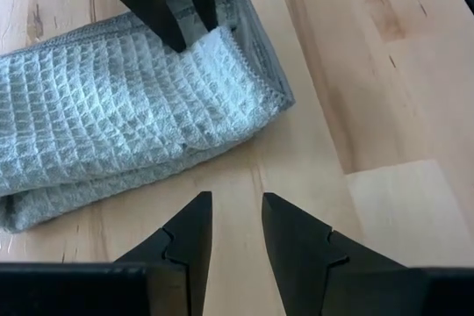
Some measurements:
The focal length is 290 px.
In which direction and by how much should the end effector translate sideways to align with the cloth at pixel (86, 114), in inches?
left: 2.8in
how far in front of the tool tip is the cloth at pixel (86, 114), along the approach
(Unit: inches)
1.5in
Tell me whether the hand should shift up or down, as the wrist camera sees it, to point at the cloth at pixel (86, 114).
up
